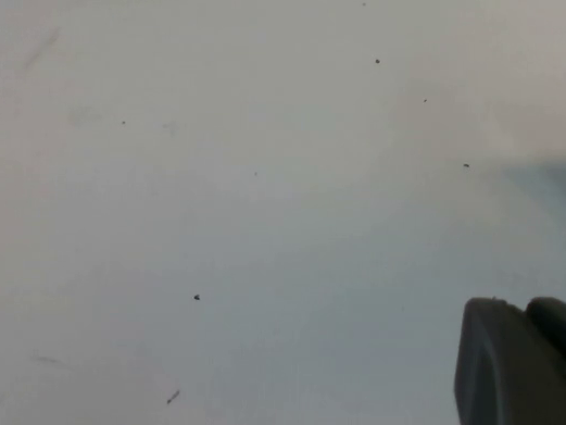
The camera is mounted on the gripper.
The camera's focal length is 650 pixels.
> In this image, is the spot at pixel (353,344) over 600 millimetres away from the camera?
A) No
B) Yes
A
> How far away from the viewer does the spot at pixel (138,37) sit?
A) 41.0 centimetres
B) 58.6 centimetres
A
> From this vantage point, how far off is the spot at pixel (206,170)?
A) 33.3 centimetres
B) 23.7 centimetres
A
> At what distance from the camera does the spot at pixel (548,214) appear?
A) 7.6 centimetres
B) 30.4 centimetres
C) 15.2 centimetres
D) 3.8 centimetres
B
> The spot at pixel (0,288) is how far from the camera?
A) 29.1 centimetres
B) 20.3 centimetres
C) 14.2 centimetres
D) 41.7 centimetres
A
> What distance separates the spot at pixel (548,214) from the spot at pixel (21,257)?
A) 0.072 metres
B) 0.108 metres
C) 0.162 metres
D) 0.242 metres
D
